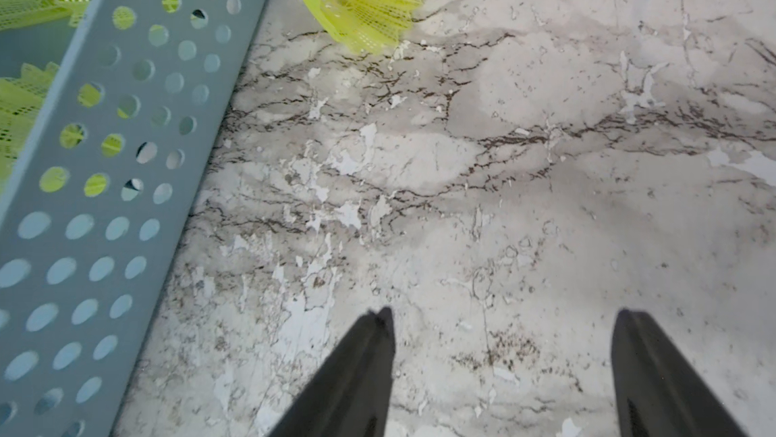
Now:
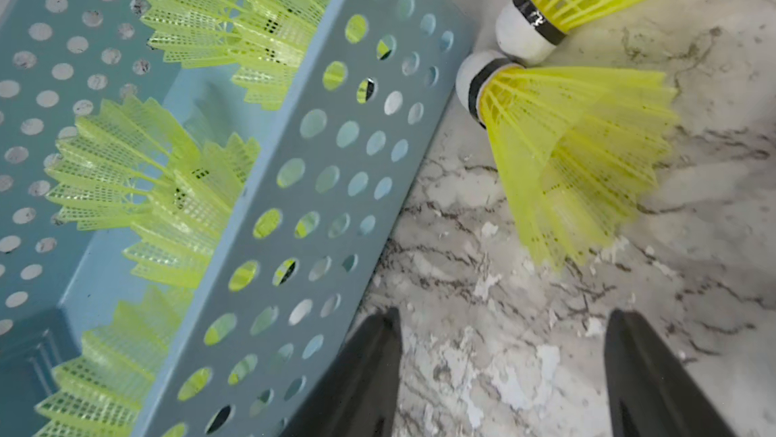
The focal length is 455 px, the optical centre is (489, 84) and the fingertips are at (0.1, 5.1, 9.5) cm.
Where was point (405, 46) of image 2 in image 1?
out of view
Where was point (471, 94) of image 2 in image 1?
out of view
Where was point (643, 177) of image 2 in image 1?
[413, 1]
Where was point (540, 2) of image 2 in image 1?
out of view
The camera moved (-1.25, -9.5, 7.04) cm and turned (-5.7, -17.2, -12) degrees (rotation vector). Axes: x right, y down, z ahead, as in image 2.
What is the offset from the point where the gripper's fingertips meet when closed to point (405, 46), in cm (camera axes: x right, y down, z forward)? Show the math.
Same point in image 1: out of view, so can't triangulate
Depth by eye ≈ 16.0 cm
Right of the camera = (x − centre x) × depth / focal length = (405 − 489) × 16.0 / 455 = -3.0 cm
Down from the camera = (y − centre y) × depth / focal length = (46 − 84) × 16.0 / 455 = -1.3 cm
From the fingertips = (right, down, depth) − fingertips = (-3.0, -1.3, 16.0) − (0.1, 5.1, 9.5) = (-3.1, -6.4, 6.5) cm
Between the fingers? no
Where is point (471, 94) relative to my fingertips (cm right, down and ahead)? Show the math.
Same point in image 1: out of view, so can't triangulate
Depth by eye ≈ 17.0 cm
Right of the camera = (x − centre x) × depth / focal length = (471 − 489) × 17.0 / 455 = -0.7 cm
Down from the camera = (y − centre y) × depth / focal length = (94 − 84) × 17.0 / 455 = 0.4 cm
From the fingertips = (right, down, depth) − fingertips = (-0.7, 0.4, 17.0) − (0.1, 5.1, 9.5) = (-0.8, -4.7, 7.5) cm
Between the fingers? no
